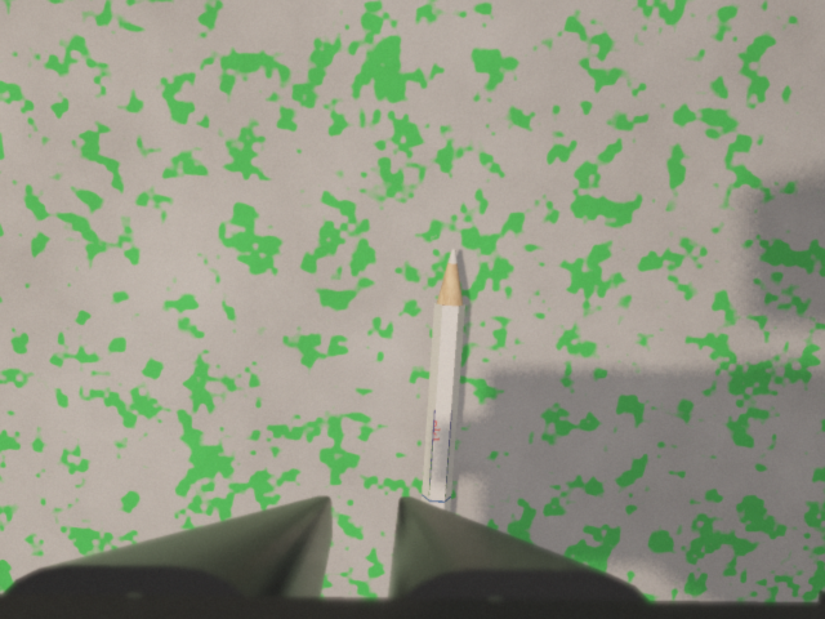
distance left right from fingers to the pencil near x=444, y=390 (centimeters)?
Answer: 1.8 to the right
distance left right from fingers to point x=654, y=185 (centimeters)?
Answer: 9.0 to the right
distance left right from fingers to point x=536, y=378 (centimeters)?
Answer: 5.2 to the right
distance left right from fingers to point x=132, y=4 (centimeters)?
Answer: 8.7 to the left
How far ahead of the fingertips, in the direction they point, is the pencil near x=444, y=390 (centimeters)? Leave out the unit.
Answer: 9.7
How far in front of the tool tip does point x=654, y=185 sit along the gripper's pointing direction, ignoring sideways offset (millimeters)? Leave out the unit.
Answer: 110
